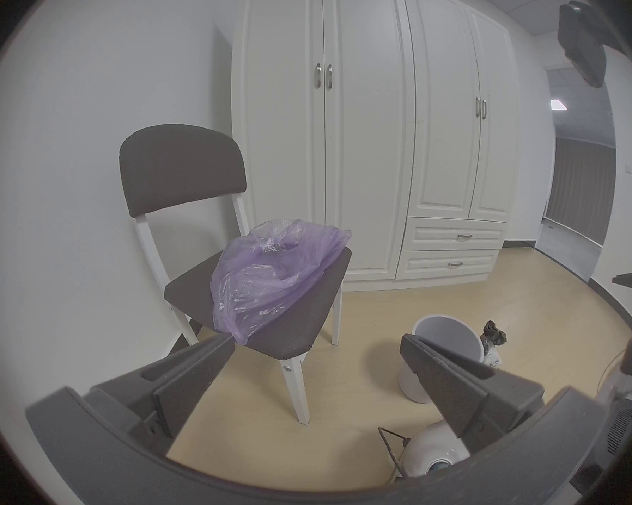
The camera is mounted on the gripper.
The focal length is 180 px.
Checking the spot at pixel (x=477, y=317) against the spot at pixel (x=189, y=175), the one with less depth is the spot at pixel (x=189, y=175).
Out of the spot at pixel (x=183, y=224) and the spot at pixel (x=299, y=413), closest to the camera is the spot at pixel (x=299, y=413).
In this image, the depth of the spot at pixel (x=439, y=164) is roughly 27.7 inches.
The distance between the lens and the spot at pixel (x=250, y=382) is 21.6 inches.
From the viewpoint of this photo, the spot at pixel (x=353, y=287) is 39.8 inches away.
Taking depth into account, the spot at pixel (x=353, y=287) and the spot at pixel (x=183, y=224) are 35.6 inches apart.
